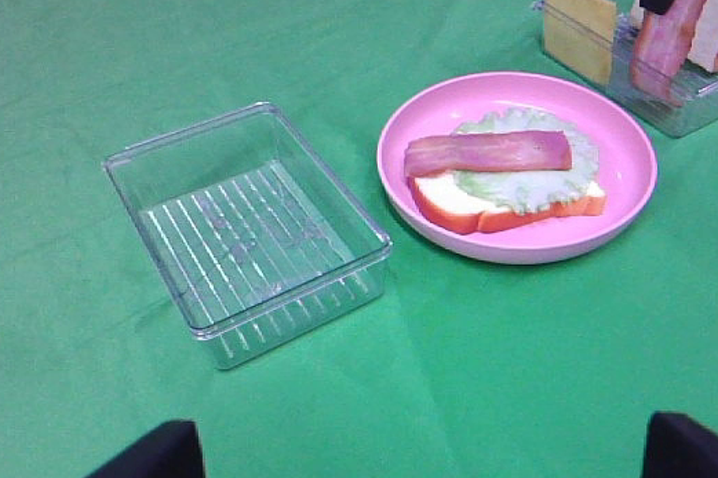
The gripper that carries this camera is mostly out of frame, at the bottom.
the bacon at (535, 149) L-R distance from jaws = 93 mm right
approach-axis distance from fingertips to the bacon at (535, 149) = 416 mm
